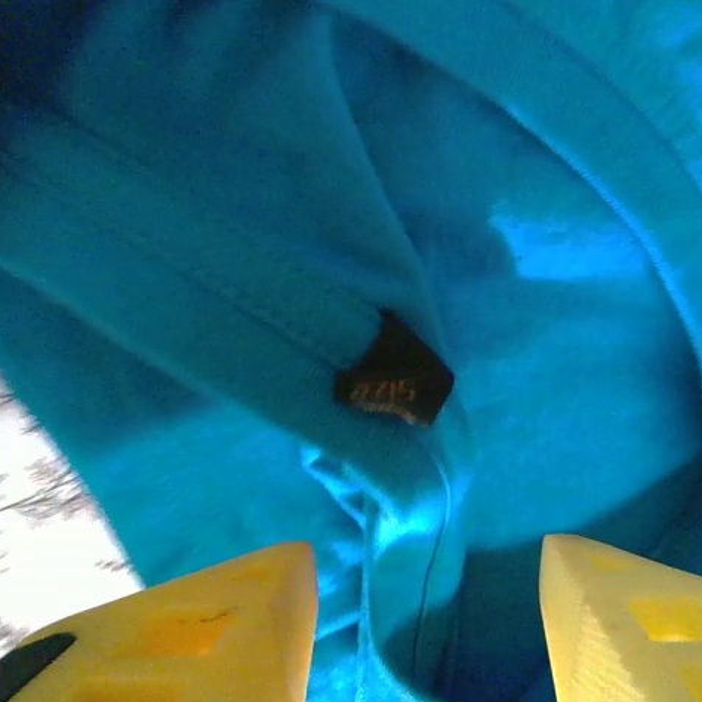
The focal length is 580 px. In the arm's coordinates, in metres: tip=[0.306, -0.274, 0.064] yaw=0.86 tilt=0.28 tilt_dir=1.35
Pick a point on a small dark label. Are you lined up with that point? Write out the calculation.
Small dark label: at (394, 378)
Going straight down, the gripper lands at: (408, 515)
Offset right in the image ≈ -0.003 m
Offset up in the image ≈ 0.029 m
Image right, in the arm's axes = (cos(yaw), sin(yaw)) = (cos(0.86), sin(0.86)) = (0.652, 0.758)
Image up, in the arm's axes = (-sin(yaw), cos(yaw)) = (-0.758, 0.652)
Move = offset right × image right + offset up × image up = -0.003 × (0.652, 0.758) + 0.029 × (-0.758, 0.652) = (-0.024, 0.017) m
New position = tip + move = (0.306, -0.274) + (-0.024, 0.017) = (0.282, -0.257) m
Distance to move = √((-0.024)² + 0.017²) = 0.029 m
Lined up (within 0.02 m)? 0.029 ≥ 0.02, so no
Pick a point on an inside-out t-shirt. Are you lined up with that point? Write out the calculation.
Inside-out t-shirt: at (576, 296)
Going straight down, the gripper lands at: (408, 515)
Offset right in the image ≈ 0.041 m
Offset up in the image ≈ 0.035 m
Image right, in the arm's axes = (cos(yaw), sin(yaw)) = (cos(0.86), sin(0.86)) = (0.652, 0.758)
Image up, in the arm's axes = (-sin(yaw), cos(yaw)) = (-0.758, 0.652)
Move = offset right × image right + offset up × image up = 0.041 × (0.652, 0.758) + 0.035 × (-0.758, 0.652) = (0.000, 0.054) m
New position = tip + move = (0.306, -0.274) + (0.000, 0.054) = (0.306, -0.220) m
Distance to move = √(0.000² + 0.054²) = 0.054 m
Lined up (within 0.02 m)? 0.054 ≥ 0.02, so no
